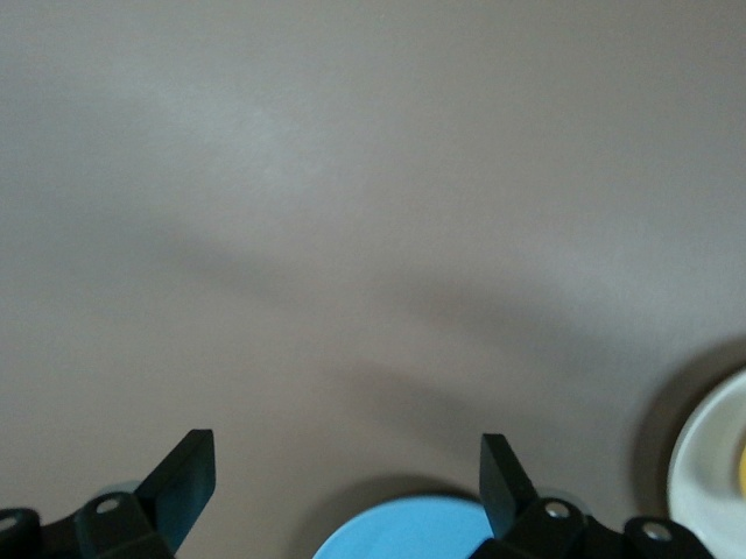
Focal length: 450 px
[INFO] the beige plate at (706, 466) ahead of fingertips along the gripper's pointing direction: 0.15 meters
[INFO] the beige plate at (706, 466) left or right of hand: Right
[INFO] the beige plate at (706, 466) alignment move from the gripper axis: 0.25 meters to the right, 0.08 meters down
